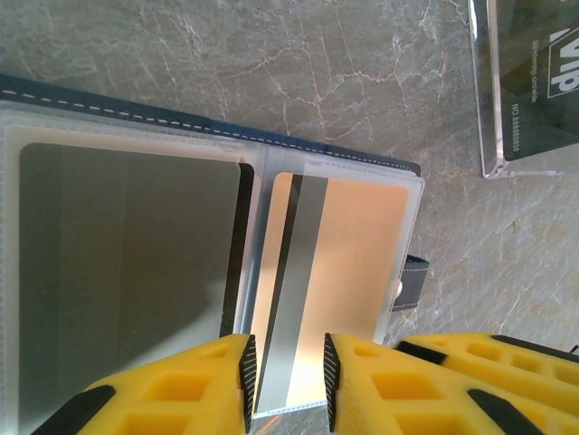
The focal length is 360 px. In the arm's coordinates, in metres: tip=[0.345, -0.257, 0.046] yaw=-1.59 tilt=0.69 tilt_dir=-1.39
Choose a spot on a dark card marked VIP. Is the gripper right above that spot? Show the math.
Dark card marked VIP: at (534, 72)
Going straight down, the gripper lands at: (245, 313)
Offset right in the picture ≈ 0.155 m
Offset up in the picture ≈ 0.071 m
Picture right, in the arm's axes = (cos(yaw), sin(yaw)) = (cos(-1.59), sin(-1.59)) = (-0.019, -1.000)
Picture up, in the arm's axes = (-sin(yaw), cos(yaw)) = (1.000, -0.019)
Move = offset right × picture right + offset up × picture up = 0.155 × (-0.019, -1.000) + 0.071 × (1.000, -0.019) = (0.068, -0.156) m
Goal = tip + move = (0.345, -0.257) + (0.068, -0.156) = (0.413, -0.413) m
Length of the move = √(0.068² + (-0.156)²) = 0.170 m
Lined up (within 0.02 m)? 0.170 ≥ 0.02, so no
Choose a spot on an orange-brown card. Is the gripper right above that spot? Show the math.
Orange-brown card: at (362, 245)
Going straight down, the gripper lands at: (245, 313)
Offset right in the picture ≈ 0.044 m
Offset up in the picture ≈ 0.014 m
Picture right, in the arm's axes = (cos(yaw), sin(yaw)) = (cos(-1.59), sin(-1.59)) = (-0.019, -1.000)
Picture up, in the arm's axes = (-sin(yaw), cos(yaw)) = (1.000, -0.019)
Move = offset right × picture right + offset up × picture up = 0.044 × (-0.019, -1.000) + 0.014 × (1.000, -0.019) = (0.013, -0.044) m
Goal = tip + move = (0.345, -0.257) + (0.013, -0.044) = (0.358, -0.301) m
Length of the move = √(0.013² + (-0.044)²) = 0.046 m
Lined up (within 0.02 m)? 0.046 ≥ 0.02, so no
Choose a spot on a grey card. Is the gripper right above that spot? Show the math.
Grey card: at (127, 245)
Going straight down, the gripper lands at: (245, 313)
Offset right in the picture ≈ -0.031 m
Offset up in the picture ≈ 0.031 m
Picture right, in the arm's axes = (cos(yaw), sin(yaw)) = (cos(-1.59), sin(-1.59)) = (-0.019, -1.000)
Picture up, in the arm's axes = (-sin(yaw), cos(yaw)) = (1.000, -0.019)
Move = offset right × picture right + offset up × picture up = -0.031 × (-0.019, -1.000) + 0.031 × (1.000, -0.019) = (0.032, 0.030) m
Goal = tip + move = (0.345, -0.257) + (0.032, 0.030) = (0.377, -0.227) m
Length of the move = √(0.032² + 0.030²) = 0.044 m
Lined up (within 0.02 m)? 0.044 ≥ 0.02, so no
